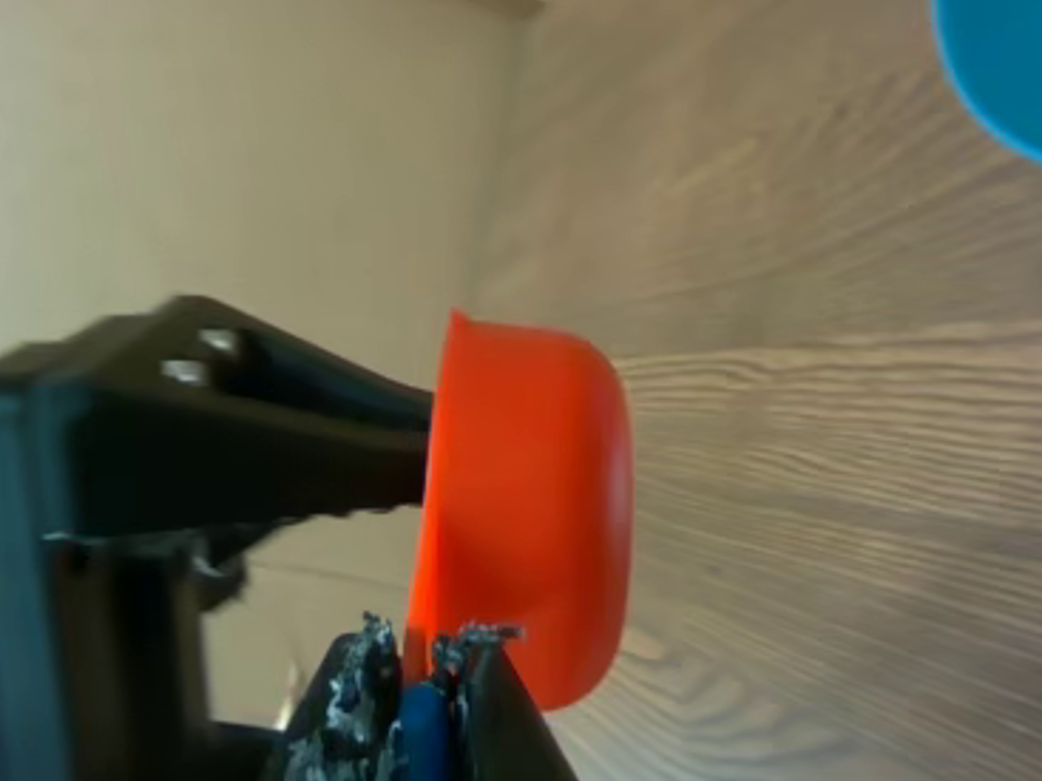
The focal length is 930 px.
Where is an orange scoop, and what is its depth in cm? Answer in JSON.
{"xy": [526, 506], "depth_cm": 12.3}
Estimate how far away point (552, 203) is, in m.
0.80
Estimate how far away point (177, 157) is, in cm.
86.1
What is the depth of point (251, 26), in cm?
87.6
